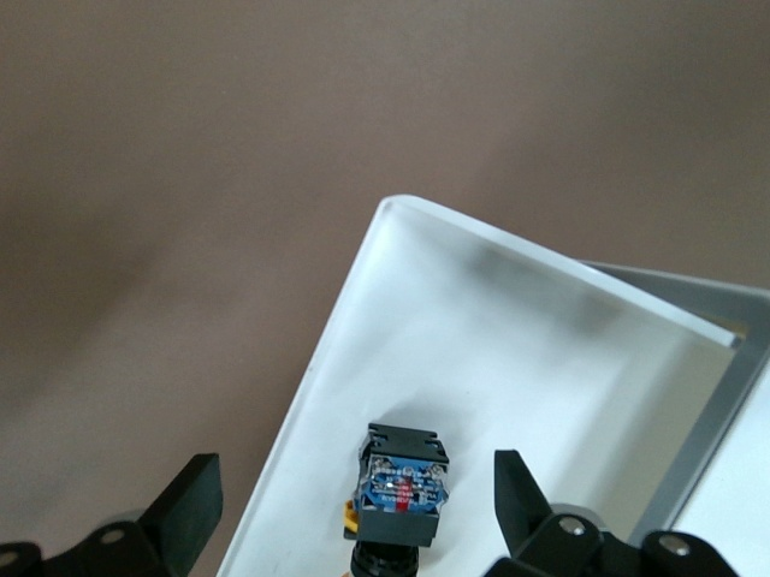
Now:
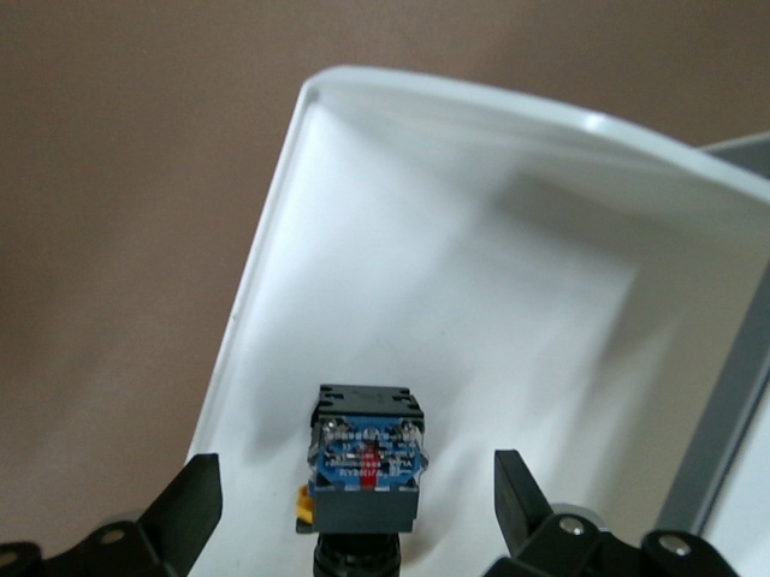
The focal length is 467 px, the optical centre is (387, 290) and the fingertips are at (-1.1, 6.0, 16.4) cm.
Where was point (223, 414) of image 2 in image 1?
[292, 439]
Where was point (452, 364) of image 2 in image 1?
[473, 418]
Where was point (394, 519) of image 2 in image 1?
[417, 536]
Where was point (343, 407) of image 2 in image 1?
[388, 448]
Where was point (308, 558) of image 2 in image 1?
[347, 556]
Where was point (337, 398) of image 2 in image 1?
[382, 438]
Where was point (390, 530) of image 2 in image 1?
[413, 544]
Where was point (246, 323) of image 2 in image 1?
[317, 373]
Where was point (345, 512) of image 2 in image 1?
[382, 527]
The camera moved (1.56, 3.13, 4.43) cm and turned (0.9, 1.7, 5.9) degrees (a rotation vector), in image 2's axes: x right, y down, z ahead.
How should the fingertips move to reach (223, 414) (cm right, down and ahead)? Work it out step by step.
Match in image 1: (292, 439)
Lens distortion: small
Without the rotation = (292, 439) rotated by (-0.9, -1.7, -5.9) degrees = (293, 458)
Shift in x = 293 − 223 = 70 px
Pixels from centre = 293 − 387 = -94 px
Depth = (focal length × move right − pixels from centre × move ahead) ÷ shift = (467 × 1.56 − (-94) × 4.43) ÷ 70 = (728.52 − (-416.42)) ÷ 70 = 1144.94 ÷ 70 = 16.4 cm
Right of the camera = (x − centre x) × depth ÷ focal length = (223 − 387) × 16.4 ÷ 467 = -5.8 cm
Down from the camera = (y − centre y) × depth ÷ focal length = (414 − 290) × 16.4 ÷ 467 = 4.4 cm
Offset = (right, down, depth) − fingertips = (-5.8, 4.4, 16.4) − (-1.1, 6.0, 16.4) = (-4.7, -1.6, 0.0) cm
Would the fingertips close on that exact spot? maybe
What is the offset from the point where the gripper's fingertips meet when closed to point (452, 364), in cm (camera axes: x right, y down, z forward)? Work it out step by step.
Match in image 1: (473, 418)
Lens distortion: small
Without the rotation = (473, 418) rotated by (-0.9, -1.7, -5.9) degrees = (472, 416)
Shift in y = 416 − 364 = 52 px
Pixels from centre = 416 − 290 = 126 px
Depth = (focal length × move down − pixels from centre × move ahead) ÷ shift = (467 × 3.13 − 126 × 4.43) ÷ 52 = (1461.71 − 558.18) ÷ 52 = 903.53 ÷ 52 = 17.4 cm
Right of the camera = (x − centre x) × depth ÷ focal length = (452 − 387) × 17.4 ÷ 467 = 2.4 cm
Down from the camera = (y − centre y) × depth ÷ focal length = (364 − 290) × 17.4 ÷ 467 = 2.8 cm
Offset = (right, down, depth) − fingertips = (2.4, 2.8, 17.4) − (-1.1, 6.0, 16.4) = (3.5, -3.2, 1.0) cm
Would the fingertips close on that exact spot? no
